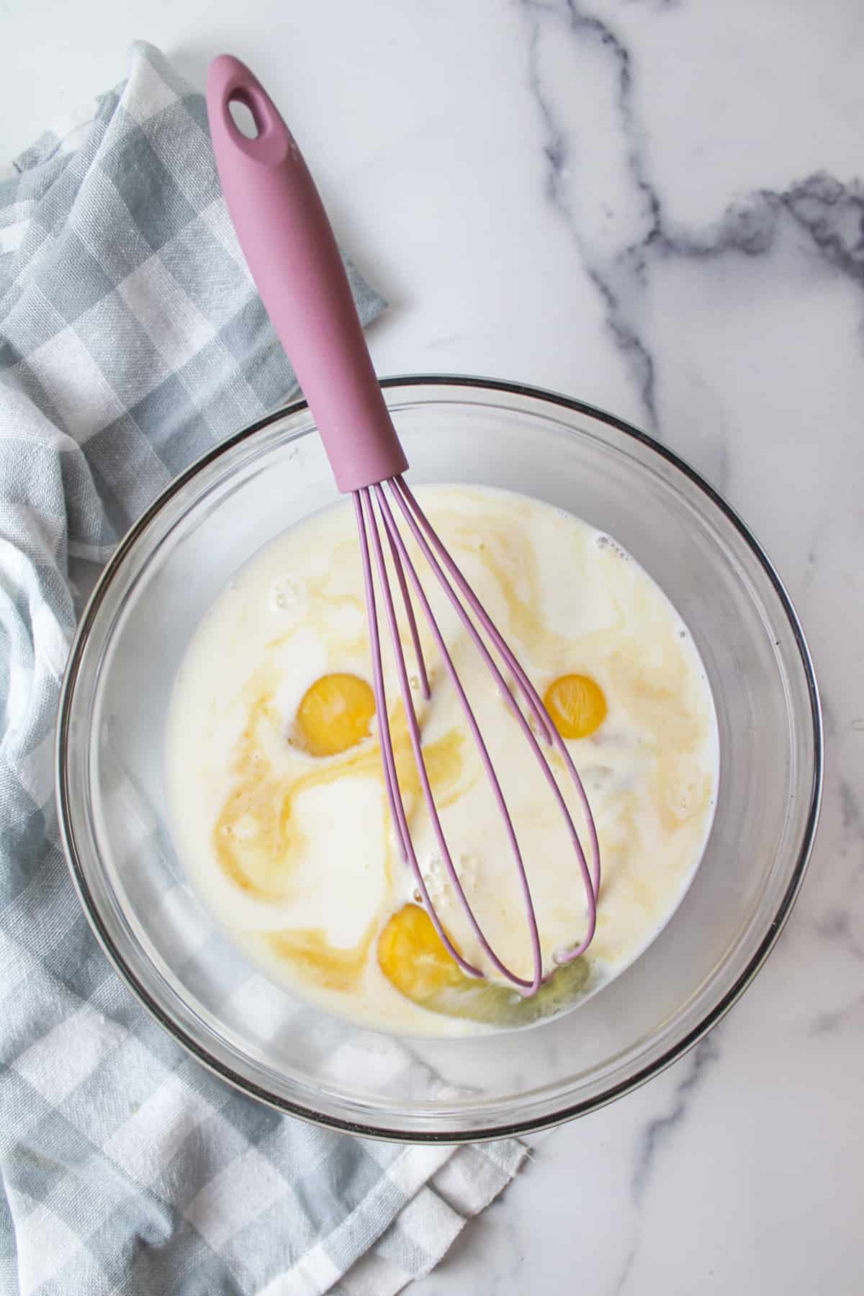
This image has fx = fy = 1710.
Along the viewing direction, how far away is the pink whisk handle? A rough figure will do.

Approx. 0.42 metres

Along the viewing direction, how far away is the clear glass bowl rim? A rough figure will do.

Approx. 0.51 metres

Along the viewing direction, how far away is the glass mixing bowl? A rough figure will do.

Approx. 0.55 metres

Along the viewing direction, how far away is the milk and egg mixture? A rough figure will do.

Approx. 0.54 metres

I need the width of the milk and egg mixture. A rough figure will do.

Approx. 0.17 metres

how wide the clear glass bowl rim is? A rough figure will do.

Approx. 0.23 metres

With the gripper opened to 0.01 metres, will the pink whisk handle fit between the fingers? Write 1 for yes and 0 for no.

0

